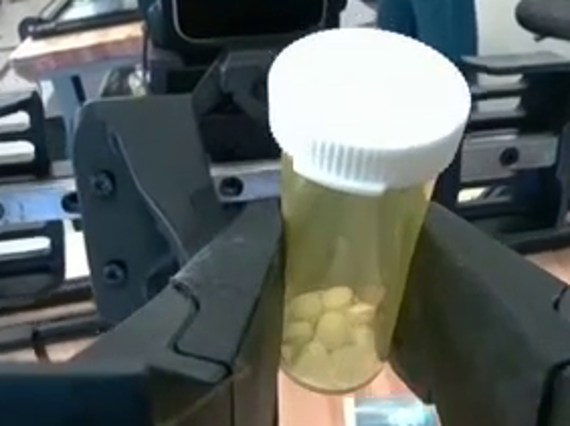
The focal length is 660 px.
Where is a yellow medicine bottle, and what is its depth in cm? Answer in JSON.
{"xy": [352, 231], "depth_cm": 9.1}
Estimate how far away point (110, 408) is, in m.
0.034
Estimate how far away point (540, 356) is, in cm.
6.2
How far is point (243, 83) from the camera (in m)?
0.177
